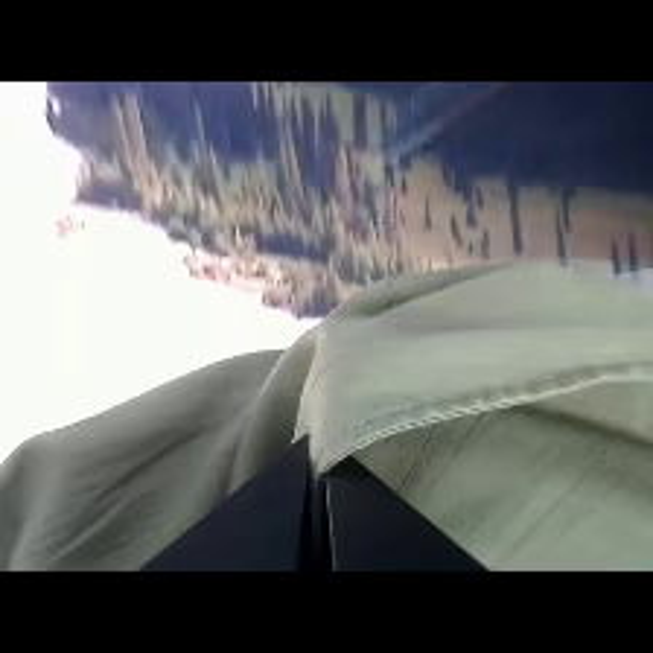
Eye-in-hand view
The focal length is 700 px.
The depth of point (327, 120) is 35.3 cm.
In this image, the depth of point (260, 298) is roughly 32.7 cm.
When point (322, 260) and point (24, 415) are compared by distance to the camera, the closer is point (24, 415).
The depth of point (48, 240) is 26.8 cm.
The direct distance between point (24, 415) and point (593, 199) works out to 41.5 cm.
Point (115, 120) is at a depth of 28.6 cm.
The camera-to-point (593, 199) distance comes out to 50.3 cm.
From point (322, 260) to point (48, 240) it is 13.3 cm.
